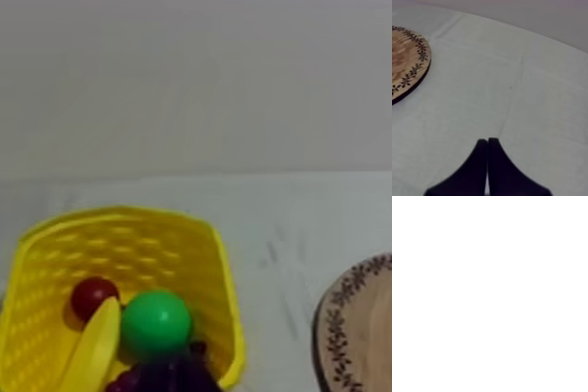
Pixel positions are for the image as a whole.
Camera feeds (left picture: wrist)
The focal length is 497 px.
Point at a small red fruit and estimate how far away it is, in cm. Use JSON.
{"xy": [94, 296], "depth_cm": 47.7}
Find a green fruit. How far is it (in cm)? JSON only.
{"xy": [155, 322], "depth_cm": 43.5}
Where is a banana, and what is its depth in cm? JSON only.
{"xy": [94, 362], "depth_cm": 41.7}
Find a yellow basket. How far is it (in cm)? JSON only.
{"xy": [25, 331], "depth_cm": 41.6}
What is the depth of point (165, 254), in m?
0.50
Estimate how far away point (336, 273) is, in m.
0.56
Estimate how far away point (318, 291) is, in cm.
54.0
